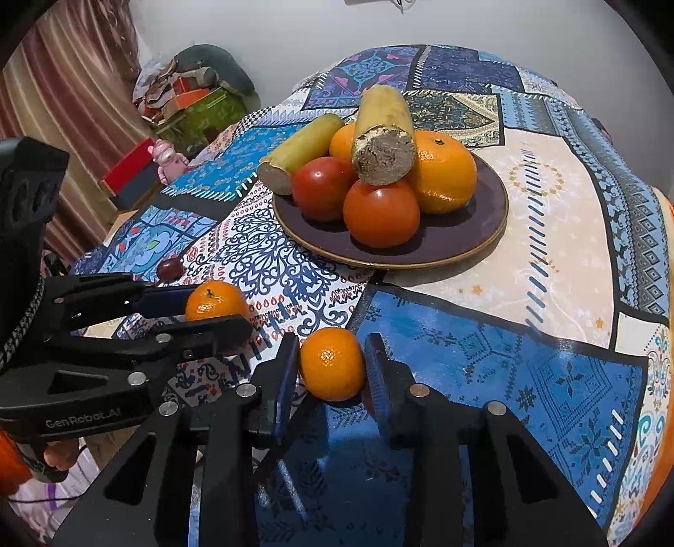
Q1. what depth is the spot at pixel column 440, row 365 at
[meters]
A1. 0.120

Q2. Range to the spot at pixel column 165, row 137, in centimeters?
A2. 121.6

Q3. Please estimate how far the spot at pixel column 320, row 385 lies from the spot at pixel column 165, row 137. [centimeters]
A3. 177.9

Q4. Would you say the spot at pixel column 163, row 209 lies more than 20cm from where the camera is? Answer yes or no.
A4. yes

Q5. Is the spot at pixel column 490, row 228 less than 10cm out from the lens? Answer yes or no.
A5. no

